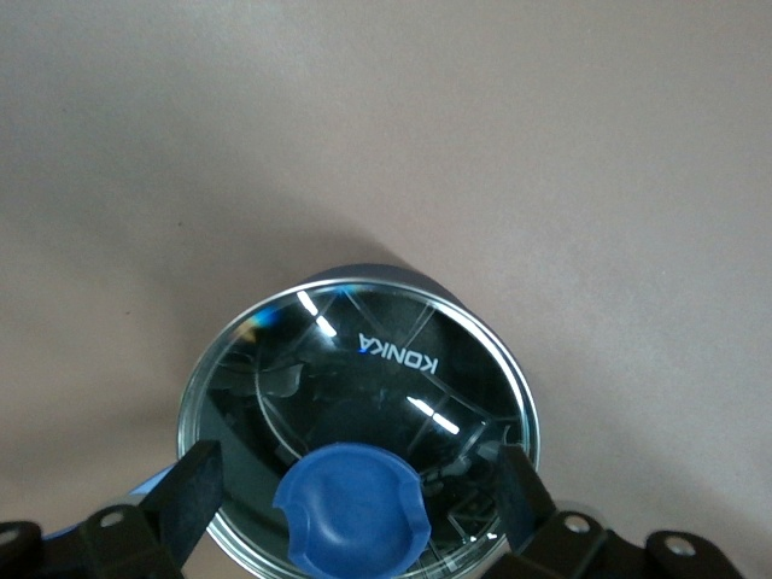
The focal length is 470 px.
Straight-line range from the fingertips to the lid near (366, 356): 8.8 cm.
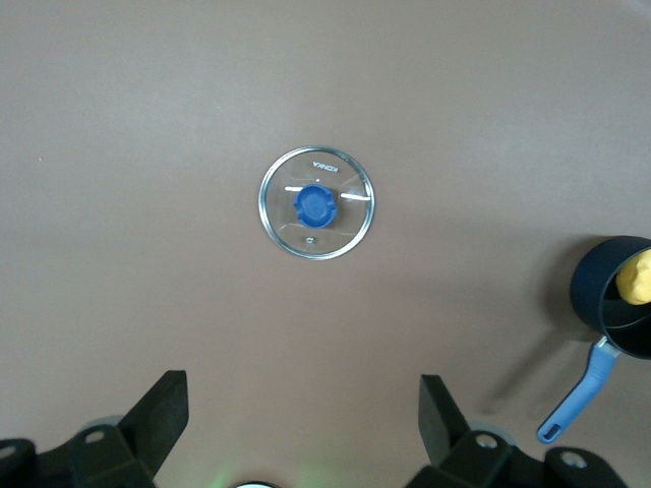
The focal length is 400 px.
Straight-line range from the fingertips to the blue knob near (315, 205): 40.1 cm.
